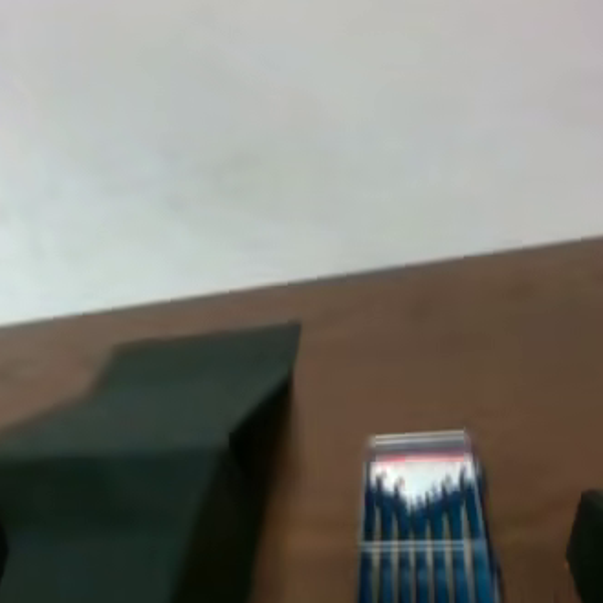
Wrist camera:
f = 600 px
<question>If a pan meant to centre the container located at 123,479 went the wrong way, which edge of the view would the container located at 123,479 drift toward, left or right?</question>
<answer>left</answer>
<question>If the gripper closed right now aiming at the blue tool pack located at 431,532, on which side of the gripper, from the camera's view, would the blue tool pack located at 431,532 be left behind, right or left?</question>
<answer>right</answer>
